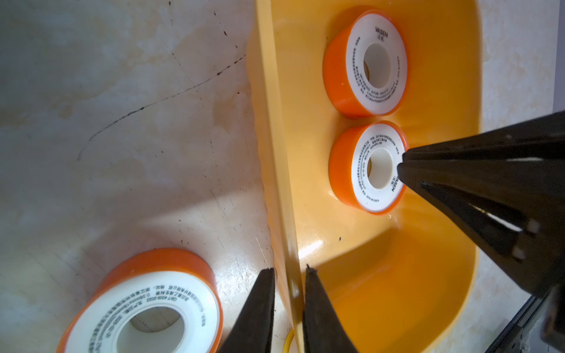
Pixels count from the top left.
the orange sealing tape roll @ (367, 150) alignment move from the gripper axis (centimetres; count right and down as positive):
(+6.4, -3.3)
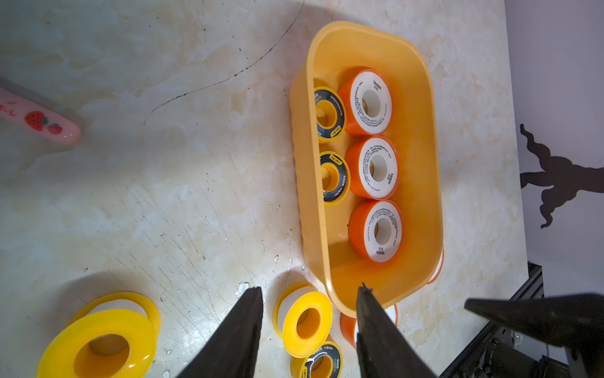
the yellow roll @ (112, 315) alignment move from the gripper axis (centimetres; use signs: + is right and down):
(-12.3, +4.4)
